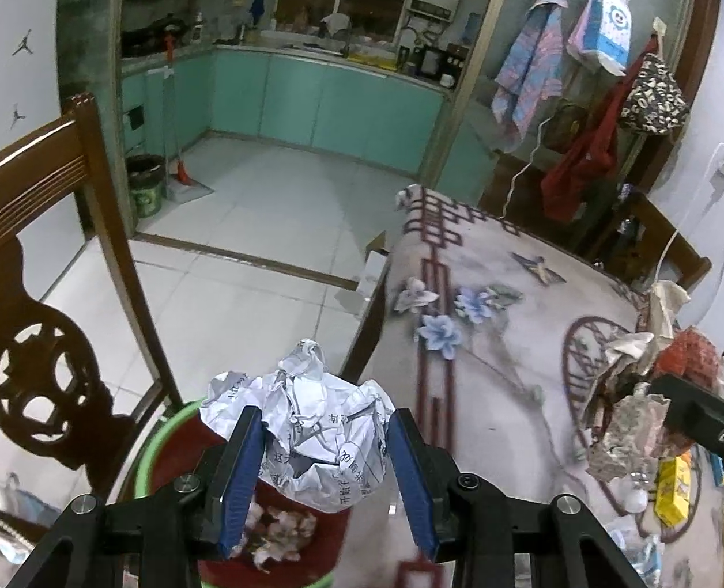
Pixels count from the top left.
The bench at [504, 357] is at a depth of 1.4 ft.
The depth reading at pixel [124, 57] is 4.4 ft.
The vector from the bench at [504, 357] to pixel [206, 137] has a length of 8.8 ft.
